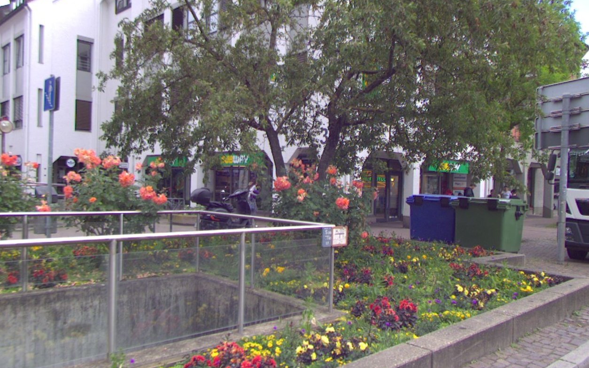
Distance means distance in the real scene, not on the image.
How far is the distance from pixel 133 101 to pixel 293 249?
4.53 metres

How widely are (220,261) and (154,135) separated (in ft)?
10.6

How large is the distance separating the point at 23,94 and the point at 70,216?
73.5 ft

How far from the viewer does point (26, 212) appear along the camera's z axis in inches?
204

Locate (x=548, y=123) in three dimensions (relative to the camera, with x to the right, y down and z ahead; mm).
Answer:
(5656, -1305, 10731)

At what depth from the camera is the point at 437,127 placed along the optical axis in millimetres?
7823

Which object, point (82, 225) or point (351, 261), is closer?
point (82, 225)

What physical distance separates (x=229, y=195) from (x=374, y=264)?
222 inches

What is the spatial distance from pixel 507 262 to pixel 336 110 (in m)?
3.85

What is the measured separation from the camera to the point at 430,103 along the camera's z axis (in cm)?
690

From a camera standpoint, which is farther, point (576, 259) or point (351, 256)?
point (576, 259)

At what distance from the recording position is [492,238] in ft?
31.6

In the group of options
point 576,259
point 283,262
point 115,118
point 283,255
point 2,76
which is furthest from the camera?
point 2,76

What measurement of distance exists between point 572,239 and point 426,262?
5028 millimetres

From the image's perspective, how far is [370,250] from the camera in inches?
303

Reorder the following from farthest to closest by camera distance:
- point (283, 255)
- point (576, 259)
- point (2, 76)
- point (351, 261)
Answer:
point (2, 76)
point (576, 259)
point (283, 255)
point (351, 261)

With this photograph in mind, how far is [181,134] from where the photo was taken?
24.6 ft

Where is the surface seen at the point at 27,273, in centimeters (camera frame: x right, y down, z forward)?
(-356, 115, 603)

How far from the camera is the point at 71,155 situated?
2677 centimetres

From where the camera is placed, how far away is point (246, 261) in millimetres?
7340

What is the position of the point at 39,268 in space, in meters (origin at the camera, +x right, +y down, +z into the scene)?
(-3.65, 1.17, 6.49)

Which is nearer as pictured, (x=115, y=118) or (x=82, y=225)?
(x=82, y=225)

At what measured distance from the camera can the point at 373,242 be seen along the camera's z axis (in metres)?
8.77
